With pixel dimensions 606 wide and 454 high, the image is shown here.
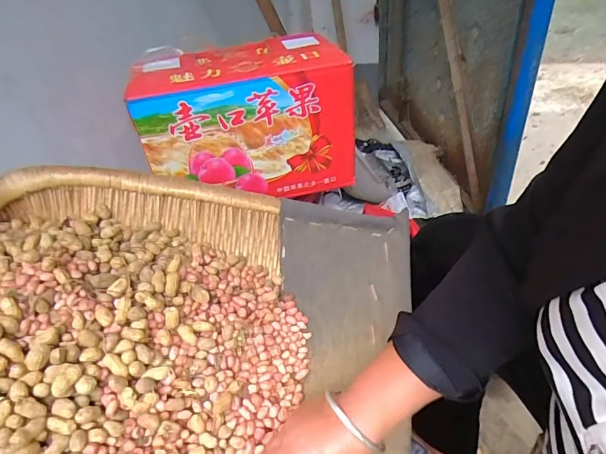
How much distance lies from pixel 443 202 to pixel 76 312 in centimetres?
102.6

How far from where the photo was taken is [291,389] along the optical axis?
45.9 centimetres

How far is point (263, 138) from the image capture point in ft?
2.237

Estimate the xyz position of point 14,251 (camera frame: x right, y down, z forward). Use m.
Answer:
(-0.374, 0.032, 0.520)

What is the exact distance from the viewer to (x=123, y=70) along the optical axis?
812 millimetres

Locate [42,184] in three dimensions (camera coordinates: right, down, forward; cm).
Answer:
(-38.2, -6.3, 58.8)

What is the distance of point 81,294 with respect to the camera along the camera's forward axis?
0.450m

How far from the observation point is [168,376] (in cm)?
42.4

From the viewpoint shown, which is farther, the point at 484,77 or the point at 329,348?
the point at 484,77

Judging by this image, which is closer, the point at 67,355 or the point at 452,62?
the point at 67,355

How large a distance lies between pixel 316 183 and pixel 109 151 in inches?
19.23

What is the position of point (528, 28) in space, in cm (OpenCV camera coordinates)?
(42.5, -37.5, 75.8)

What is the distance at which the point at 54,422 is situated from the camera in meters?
0.361

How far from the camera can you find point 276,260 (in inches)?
23.05

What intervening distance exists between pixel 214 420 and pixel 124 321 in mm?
143

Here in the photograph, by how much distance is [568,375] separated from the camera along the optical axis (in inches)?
8.86

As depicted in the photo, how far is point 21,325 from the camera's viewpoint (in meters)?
0.405

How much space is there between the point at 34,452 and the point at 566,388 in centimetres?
41.0

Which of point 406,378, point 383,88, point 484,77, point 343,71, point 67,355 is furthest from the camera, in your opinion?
point 383,88

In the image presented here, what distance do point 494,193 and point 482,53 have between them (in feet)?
1.133

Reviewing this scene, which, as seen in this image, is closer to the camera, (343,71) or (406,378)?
(406,378)

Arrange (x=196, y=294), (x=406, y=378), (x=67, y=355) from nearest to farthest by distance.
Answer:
(x=406, y=378)
(x=67, y=355)
(x=196, y=294)

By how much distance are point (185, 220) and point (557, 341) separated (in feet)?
1.642
